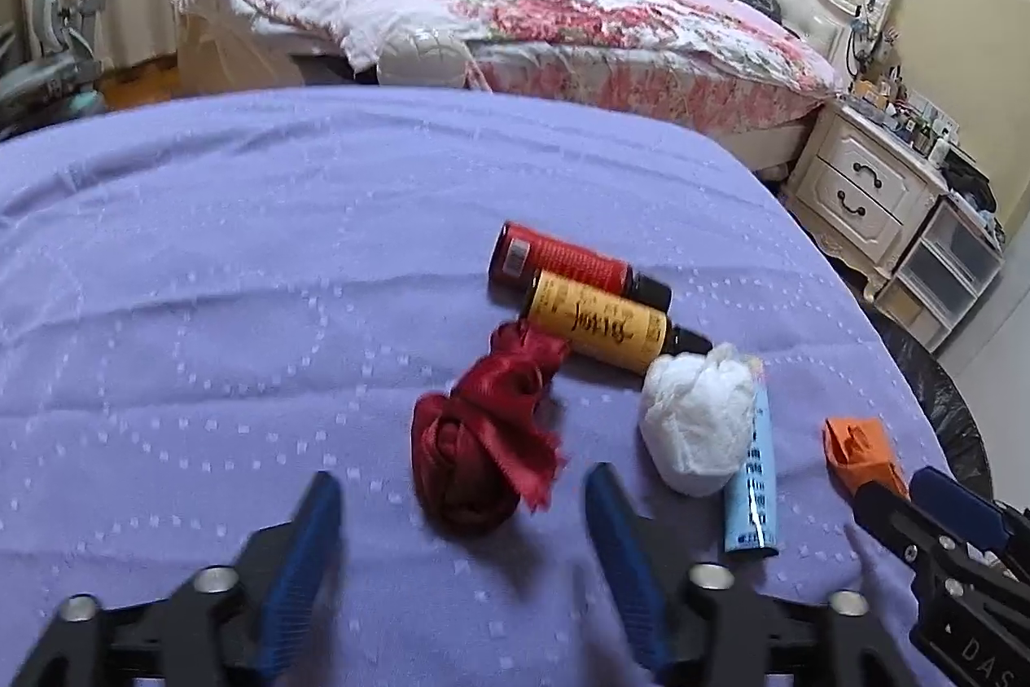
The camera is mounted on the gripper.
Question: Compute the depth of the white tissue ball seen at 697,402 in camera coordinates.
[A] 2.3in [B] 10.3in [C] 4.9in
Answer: C

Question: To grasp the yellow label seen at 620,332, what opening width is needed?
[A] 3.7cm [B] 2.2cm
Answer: B

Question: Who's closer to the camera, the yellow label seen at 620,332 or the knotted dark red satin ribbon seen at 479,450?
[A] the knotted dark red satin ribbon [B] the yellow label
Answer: A

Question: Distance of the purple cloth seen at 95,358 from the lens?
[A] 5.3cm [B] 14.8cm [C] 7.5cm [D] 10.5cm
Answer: B

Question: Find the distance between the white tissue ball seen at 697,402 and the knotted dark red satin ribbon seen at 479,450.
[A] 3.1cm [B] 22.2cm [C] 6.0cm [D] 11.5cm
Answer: C

